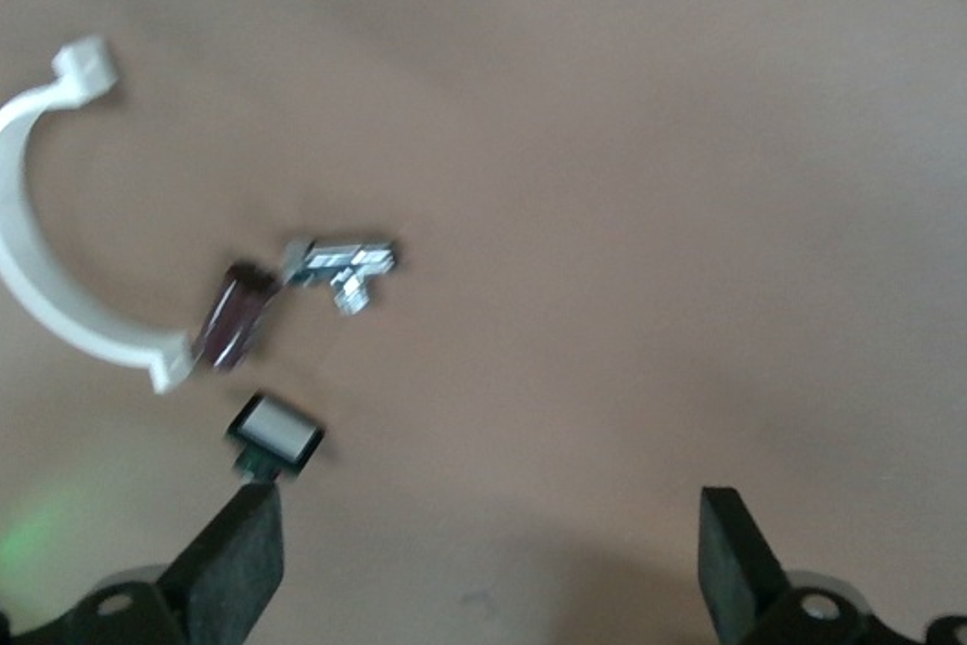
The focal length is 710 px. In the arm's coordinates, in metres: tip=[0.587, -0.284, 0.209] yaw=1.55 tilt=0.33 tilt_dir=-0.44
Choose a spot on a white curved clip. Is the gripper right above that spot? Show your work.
White curved clip: pixel (35, 234)
Going straight down, the gripper lands at: (570, 216)
Gap right in the picture ≈ -0.321 m
Gap up in the picture ≈ -0.021 m
Picture right, in the arm's axes = (cos(yaw), sin(yaw)) = (cos(1.55), sin(1.55)) = (0.021, 1.000)
Picture up, in the arm's axes = (-sin(yaw), cos(yaw)) = (-1.000, 0.021)
Move = gap right × picture right + gap up × picture up = -0.321 × (0.021, 1.000) + (-0.021) × (-1.000, 0.021) = (0.014, -0.321) m
Goal = tip + move = (0.587, -0.284) + (0.014, -0.321) = (0.601, -0.605) m
Length of the move = √(0.014² + (-0.321)²) = 0.321 m
Lined up (within 0.02 m)? 0.321 ≥ 0.02, so no
